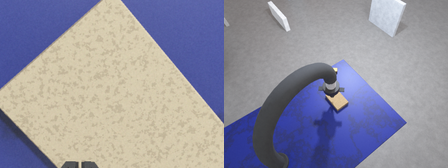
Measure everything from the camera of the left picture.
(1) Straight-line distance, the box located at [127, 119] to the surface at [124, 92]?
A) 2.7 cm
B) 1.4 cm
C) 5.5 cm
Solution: B) 1.4 cm
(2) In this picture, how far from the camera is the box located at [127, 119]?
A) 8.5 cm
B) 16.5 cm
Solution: B) 16.5 cm
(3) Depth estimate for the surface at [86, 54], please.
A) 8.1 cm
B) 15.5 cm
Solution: B) 15.5 cm
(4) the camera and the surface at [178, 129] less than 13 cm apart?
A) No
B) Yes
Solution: A) No
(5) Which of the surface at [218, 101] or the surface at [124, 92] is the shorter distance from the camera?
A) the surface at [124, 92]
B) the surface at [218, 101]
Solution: A) the surface at [124, 92]
